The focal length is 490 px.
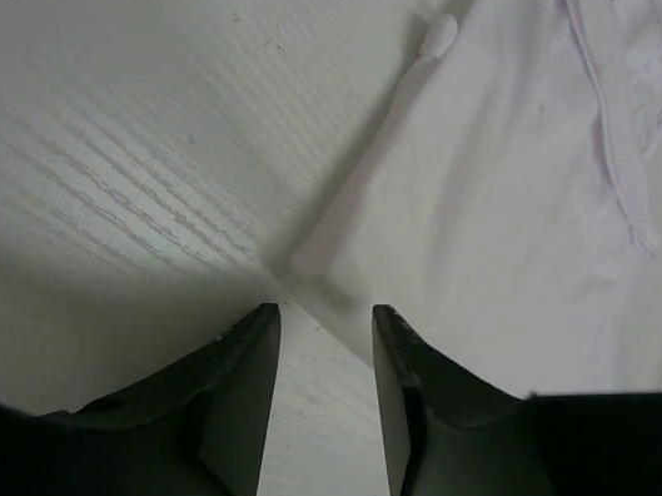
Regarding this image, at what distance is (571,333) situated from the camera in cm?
34.2

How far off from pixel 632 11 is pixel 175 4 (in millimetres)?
336

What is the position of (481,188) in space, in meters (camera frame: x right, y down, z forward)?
(0.071, -0.028, 0.229)

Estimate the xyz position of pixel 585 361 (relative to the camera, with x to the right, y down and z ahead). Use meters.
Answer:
(0.197, 0.088, 0.371)

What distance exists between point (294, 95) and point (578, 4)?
21.4 cm

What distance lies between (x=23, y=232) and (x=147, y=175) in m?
0.030

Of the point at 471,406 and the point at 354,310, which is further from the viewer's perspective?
the point at 354,310

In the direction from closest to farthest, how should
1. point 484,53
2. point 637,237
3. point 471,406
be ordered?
point 471,406 < point 484,53 < point 637,237

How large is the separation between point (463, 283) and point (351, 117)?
0.346 ft

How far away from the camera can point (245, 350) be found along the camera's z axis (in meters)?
0.104

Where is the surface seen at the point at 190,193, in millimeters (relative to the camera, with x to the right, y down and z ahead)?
(-37, -14, 130)

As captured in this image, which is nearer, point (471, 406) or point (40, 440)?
point (40, 440)

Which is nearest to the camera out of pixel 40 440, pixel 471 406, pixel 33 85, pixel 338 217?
pixel 40 440

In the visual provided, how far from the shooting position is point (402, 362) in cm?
9.4

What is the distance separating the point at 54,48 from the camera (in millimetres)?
105

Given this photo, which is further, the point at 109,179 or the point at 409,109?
the point at 409,109

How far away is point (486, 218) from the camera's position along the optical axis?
236mm

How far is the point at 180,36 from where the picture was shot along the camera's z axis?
123 millimetres

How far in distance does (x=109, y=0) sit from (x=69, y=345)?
80 mm

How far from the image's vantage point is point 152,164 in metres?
0.122

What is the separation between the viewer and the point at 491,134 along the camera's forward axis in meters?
0.229

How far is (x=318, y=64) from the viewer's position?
0.154m

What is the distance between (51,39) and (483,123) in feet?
0.576
